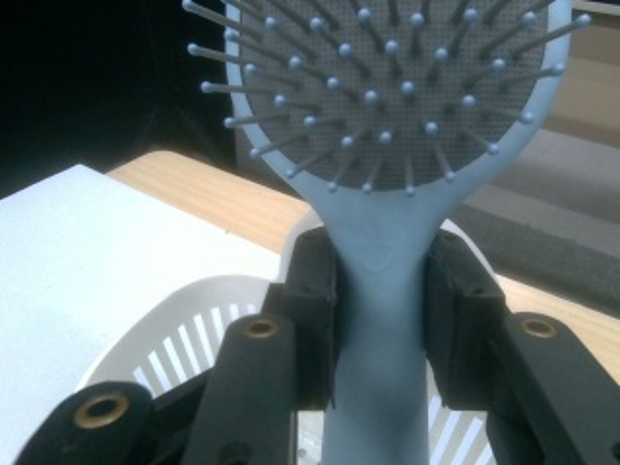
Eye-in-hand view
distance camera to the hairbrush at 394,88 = 79 mm
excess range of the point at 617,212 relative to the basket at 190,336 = 1363 mm
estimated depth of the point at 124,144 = 1351 mm
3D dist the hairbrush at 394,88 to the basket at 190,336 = 151 mm
